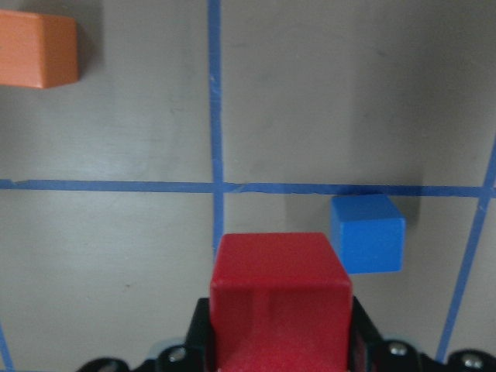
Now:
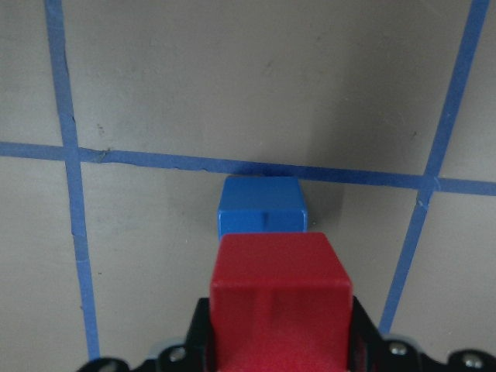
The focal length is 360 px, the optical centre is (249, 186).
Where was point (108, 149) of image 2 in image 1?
[245, 182]
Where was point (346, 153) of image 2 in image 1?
[423, 174]
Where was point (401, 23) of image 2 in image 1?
[461, 81]
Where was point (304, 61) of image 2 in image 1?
[391, 111]
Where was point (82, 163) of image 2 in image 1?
[225, 194]
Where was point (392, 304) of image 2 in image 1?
[461, 289]
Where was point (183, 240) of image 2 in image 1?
hidden
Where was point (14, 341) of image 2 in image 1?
[158, 335]
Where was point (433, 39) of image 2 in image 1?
[485, 90]
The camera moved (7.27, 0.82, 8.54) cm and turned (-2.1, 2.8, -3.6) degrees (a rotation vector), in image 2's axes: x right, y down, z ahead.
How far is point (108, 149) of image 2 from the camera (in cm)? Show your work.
Same point in image 1: (245, 182)
Lens distortion: small
Corrected for the turn = (245, 182) rotated by (2.1, -2.8, 3.6) degrees = (228, 168)
Shift in x = 228 - 108 = 120 px
Pixels from centre = 228 - 249 = -21 px
Depth = (focal length * move right - pixels from centre * move ahead) / shift = (360 * 7.27 - (-21) * 8.54) / 120 = (2617.2 - (-179.34)) / 120 = 2796.54 / 120 = 23.3 cm
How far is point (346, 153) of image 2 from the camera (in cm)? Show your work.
Same point in image 1: (423, 174)
Lens distortion: small
Corrected for the turn = (423, 174) rotated by (2.1, -2.8, 3.6) degrees = (403, 171)
Shift in x = 403 - 346 = 57 px
Pixels from centre = 403 - 249 = 154 px
Depth = (focal length * move right - pixels from centre * move ahead) / shift = (360 * 7.27 - 154 * 8.54) / 57 = (2617.2 - 1315.16) / 57 = 1302.04 / 57 = 22.8 cm
